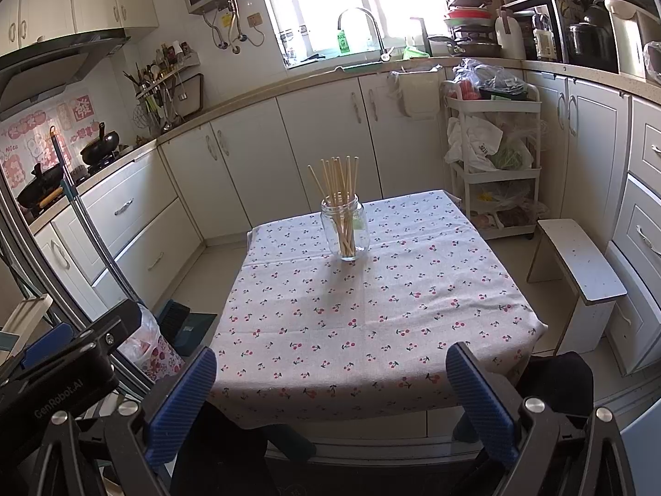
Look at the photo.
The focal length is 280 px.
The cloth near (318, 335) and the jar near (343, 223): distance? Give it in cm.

20.7

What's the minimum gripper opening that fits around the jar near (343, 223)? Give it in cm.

8.1

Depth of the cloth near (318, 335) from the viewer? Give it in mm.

422

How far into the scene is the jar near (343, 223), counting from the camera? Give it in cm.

51.1

